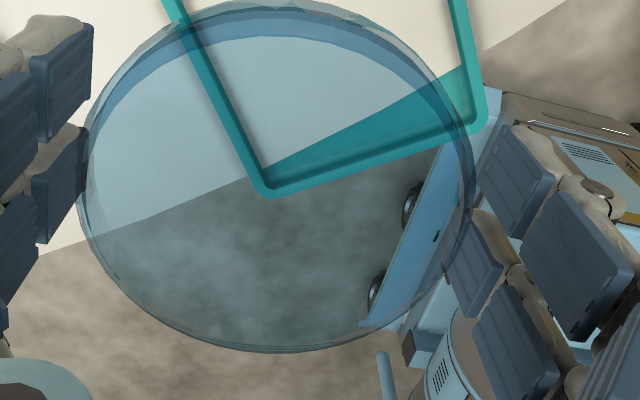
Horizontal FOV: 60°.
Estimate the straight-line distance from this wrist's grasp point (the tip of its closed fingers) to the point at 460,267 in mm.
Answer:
57

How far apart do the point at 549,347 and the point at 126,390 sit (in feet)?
6.174

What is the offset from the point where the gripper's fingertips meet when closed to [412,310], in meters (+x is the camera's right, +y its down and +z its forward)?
(0.240, 0.285, 1.241)

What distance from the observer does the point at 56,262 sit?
4.892 ft

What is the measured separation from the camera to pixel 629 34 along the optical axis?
1218 millimetres

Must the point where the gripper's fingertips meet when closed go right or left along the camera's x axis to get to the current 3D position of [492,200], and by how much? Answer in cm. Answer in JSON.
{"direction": "right", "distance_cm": 5.4}

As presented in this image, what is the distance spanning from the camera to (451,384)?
3.421 feet

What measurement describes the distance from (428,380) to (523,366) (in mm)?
1089

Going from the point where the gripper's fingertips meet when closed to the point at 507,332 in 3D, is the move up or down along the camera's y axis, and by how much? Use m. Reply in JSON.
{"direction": "down", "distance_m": 0.040}

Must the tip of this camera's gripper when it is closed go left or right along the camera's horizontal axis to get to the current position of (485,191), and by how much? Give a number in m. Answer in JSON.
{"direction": "right", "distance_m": 0.054}

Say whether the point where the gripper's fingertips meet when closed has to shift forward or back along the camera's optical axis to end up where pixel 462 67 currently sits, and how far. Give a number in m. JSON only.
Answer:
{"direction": "forward", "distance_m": 0.169}

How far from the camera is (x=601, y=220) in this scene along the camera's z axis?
115mm

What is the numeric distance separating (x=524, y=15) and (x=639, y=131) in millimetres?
1151

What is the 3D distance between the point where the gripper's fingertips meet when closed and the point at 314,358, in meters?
1.669

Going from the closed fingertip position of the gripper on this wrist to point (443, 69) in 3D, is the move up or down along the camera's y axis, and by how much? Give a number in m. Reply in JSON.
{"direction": "up", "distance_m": 0.066}

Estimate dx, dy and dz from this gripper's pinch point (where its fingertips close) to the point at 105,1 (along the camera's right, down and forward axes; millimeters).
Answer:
(-104, -95, 142)

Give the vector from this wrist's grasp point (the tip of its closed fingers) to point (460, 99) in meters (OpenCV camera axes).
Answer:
(0.092, -0.051, 0.182)

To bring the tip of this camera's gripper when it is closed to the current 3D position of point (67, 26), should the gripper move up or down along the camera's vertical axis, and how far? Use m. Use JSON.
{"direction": "up", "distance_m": 0.030}

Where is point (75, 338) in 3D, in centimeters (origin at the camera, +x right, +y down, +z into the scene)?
(-72.6, 41.1, 164.8)

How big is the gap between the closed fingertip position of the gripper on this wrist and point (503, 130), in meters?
0.058
